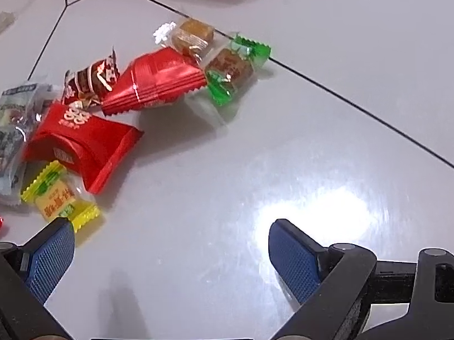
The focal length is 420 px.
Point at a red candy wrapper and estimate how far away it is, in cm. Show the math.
Location: (161, 76)
Opposite edges: (103, 98), (195, 64)
Span in pixels = √((195 − 103)² + (98 − 64)²) = 98 px
True span ≈ 4.9 cm
Distance = focal length × true span / span in pixels = 420 × 4.9 / 98 = 21.0 cm
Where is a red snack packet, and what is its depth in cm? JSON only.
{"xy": [90, 144], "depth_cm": 21.9}
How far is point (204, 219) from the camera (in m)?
0.203
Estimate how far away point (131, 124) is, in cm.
24.7
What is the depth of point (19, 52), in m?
0.324
